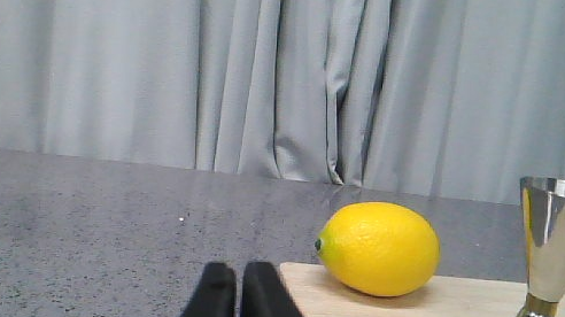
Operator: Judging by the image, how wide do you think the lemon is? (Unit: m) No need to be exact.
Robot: 0.09 m
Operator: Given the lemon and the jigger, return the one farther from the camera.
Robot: the lemon
